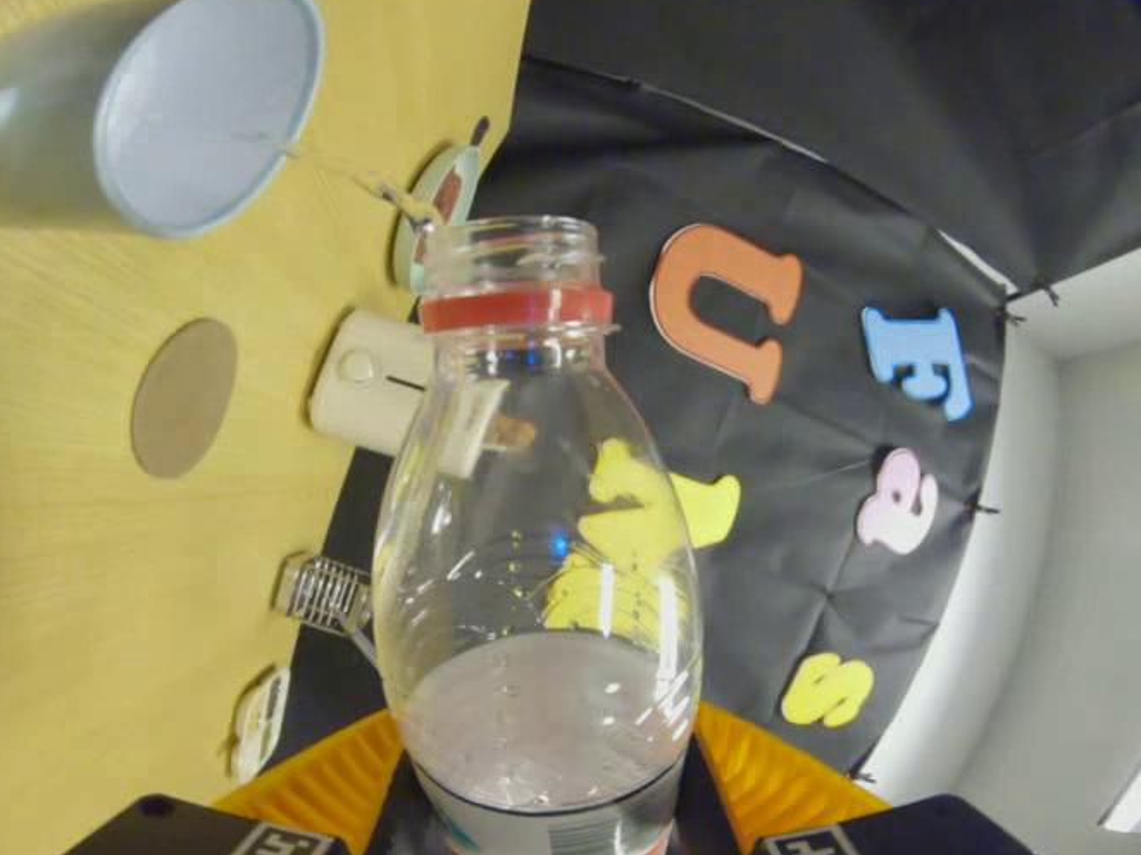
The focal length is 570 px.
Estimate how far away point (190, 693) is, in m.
0.366
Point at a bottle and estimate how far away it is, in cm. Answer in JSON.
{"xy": [538, 612], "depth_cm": 8.6}
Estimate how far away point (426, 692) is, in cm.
9.1
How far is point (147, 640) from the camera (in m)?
0.290
